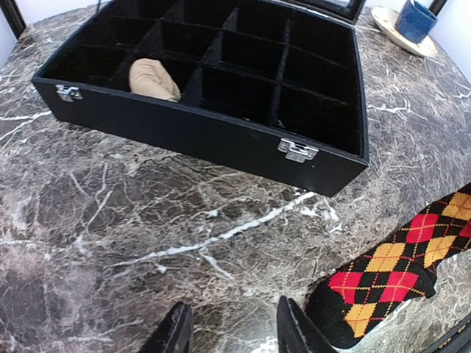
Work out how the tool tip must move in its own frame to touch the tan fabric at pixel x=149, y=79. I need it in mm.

left: 89 millimeters, then up: 80 millimeters, then forward: 213 millimeters

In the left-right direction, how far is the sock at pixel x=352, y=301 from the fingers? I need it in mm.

right: 114 millimeters

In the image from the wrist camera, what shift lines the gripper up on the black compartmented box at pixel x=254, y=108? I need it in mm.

right: 26 millimeters, then up: 42 millimeters

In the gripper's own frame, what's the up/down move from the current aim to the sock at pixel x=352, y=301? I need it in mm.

down: 104 millimeters

